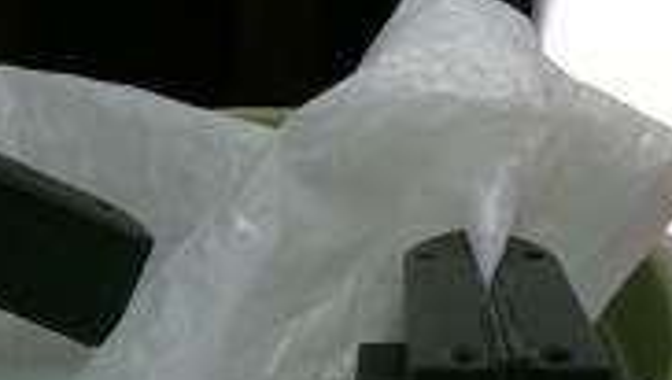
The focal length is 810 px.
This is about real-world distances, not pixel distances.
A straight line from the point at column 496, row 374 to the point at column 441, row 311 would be 1.3 cm long.
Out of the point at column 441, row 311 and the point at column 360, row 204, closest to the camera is the point at column 441, row 311.
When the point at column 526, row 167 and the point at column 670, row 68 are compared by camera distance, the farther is the point at column 670, row 68.
